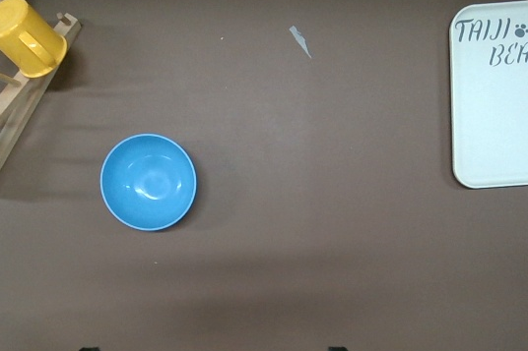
**Question:** Test: the blue bowl width greater than 4.1 in? Answer yes or no.
**Answer:** yes

